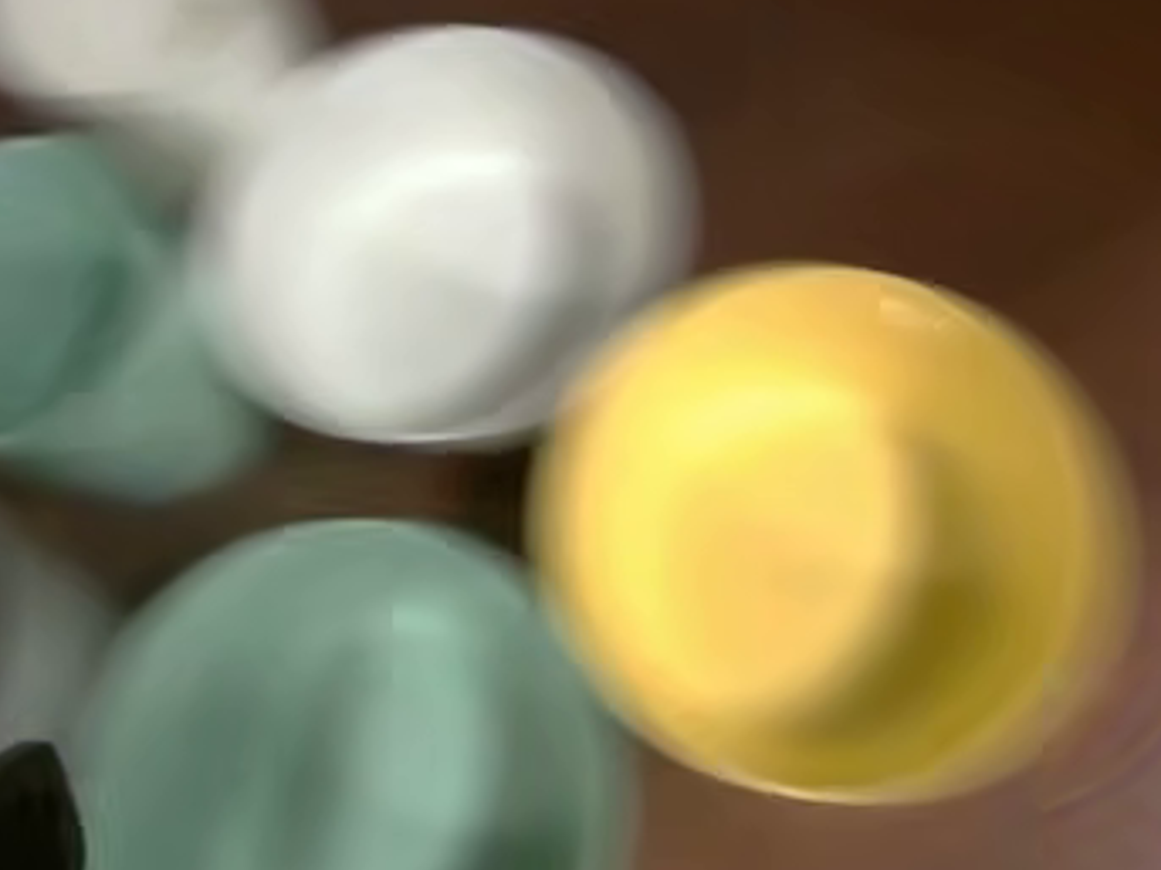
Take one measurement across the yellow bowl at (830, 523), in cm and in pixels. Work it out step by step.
Actual span ≈ 15.6 cm
Edge pixels: (532, 474), (1132, 594)
Span in the image = √((1132 − 532)² + (594 − 474)²) = 612 px
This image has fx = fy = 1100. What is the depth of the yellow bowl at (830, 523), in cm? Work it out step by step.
Distance = focal length × actual span ÷ span in the image = 1100 × 15.6 ÷ 612 = 28.0 cm
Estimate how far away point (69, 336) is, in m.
0.305
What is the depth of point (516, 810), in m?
0.270
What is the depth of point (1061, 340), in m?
0.296
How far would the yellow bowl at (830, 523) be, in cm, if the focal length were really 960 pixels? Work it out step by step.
Distance = focal length × actual span ÷ span in the image = 960 × 15.6 ÷ 612 = 24.5 cm
